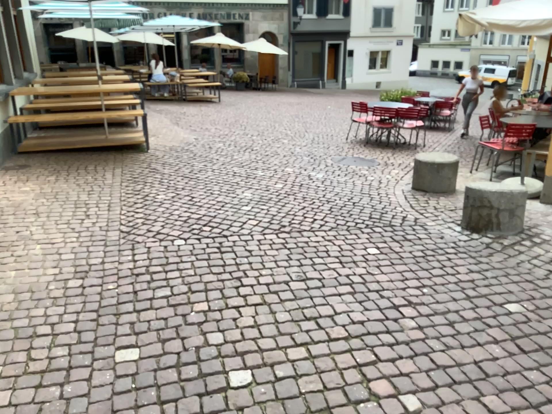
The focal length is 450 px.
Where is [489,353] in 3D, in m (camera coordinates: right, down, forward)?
(1.11, 0.74, 2.31)

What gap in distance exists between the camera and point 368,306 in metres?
2.73

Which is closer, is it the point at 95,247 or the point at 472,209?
the point at 95,247

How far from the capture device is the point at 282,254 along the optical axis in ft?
11.2

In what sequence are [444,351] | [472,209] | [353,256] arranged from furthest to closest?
[472,209]
[353,256]
[444,351]

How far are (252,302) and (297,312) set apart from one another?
292mm

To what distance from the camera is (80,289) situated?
2.88m

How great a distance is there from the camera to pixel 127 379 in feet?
6.88

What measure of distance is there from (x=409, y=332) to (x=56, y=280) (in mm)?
2231

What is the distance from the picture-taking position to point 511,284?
3.01 meters

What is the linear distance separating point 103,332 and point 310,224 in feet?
7.02

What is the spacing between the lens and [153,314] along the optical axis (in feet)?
8.57

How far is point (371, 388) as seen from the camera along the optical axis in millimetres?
2053

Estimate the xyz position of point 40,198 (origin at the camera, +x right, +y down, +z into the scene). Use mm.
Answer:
(-2306, -89, 4551)

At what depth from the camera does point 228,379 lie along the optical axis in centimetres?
210

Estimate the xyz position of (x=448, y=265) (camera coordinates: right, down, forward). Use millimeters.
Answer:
(1299, 425, 3334)

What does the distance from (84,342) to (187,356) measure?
22.1 inches

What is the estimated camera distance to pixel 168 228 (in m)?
3.88

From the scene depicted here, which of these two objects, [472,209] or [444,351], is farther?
[472,209]

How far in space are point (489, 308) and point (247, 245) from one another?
1738 millimetres

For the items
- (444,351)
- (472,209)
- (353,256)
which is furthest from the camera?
(472,209)

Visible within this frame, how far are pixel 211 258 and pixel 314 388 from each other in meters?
1.49
